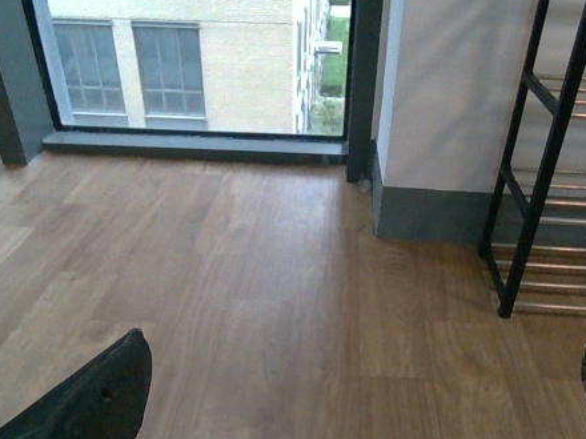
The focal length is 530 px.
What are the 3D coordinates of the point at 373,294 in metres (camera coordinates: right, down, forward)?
(0.137, 0.128, 0.894)

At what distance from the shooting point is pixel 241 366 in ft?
2.51

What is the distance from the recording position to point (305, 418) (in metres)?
0.68

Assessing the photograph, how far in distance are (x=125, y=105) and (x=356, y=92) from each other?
2.249 ft

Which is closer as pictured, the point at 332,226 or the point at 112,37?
the point at 332,226

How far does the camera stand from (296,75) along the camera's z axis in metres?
1.40

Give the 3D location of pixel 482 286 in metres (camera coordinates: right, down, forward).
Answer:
(0.328, 0.116, 0.904)

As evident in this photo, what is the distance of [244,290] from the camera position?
0.92 m

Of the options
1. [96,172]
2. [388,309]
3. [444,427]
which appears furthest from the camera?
[96,172]

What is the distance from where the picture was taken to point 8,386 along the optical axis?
745 mm

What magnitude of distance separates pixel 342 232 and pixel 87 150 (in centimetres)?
79.0

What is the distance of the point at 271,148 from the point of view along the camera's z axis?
141.0 centimetres

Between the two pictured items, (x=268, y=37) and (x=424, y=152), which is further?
(x=268, y=37)

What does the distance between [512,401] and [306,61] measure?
3.199ft

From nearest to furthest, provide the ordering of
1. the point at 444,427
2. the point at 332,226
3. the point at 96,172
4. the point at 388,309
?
1. the point at 444,427
2. the point at 388,309
3. the point at 332,226
4. the point at 96,172

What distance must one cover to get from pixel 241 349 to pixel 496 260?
1.612ft

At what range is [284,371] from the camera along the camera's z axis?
2.476ft

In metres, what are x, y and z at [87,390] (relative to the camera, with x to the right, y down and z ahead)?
(-0.031, 0.026, 0.080)

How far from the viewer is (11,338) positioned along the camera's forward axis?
83.1 centimetres

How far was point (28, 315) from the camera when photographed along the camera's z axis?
87.7 cm

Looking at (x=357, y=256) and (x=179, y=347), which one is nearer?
(x=179, y=347)

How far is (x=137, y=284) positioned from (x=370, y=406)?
46.9cm

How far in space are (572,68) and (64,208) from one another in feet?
3.37
